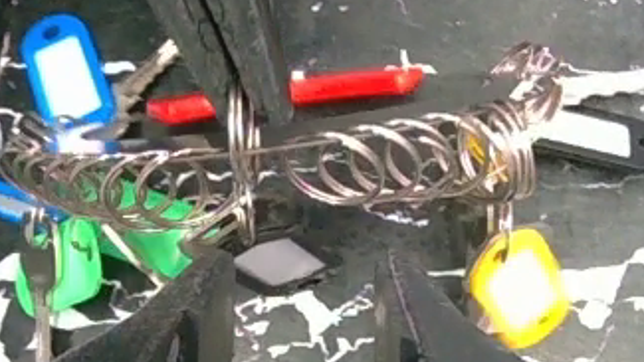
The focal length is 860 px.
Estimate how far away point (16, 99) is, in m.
0.274
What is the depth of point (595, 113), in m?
0.253
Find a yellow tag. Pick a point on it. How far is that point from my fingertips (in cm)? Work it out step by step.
Where the fingertips would meet: at (298, 269), depth: about 14.9 cm
Yellow tag: at (514, 281), depth: about 22.4 cm
Forward = object depth - fingertip depth = 22.4 - 14.9 = 7.5 cm
Right of the fingertips: about 5.2 cm
Down from the fingertips: about 1.2 cm
Total distance = sqrt(forward^2 + right^2 + down^2) = sqrt(7.5^2 + 5.2^2 + 1.2^2) = 9.2 cm
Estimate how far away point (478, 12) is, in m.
0.272
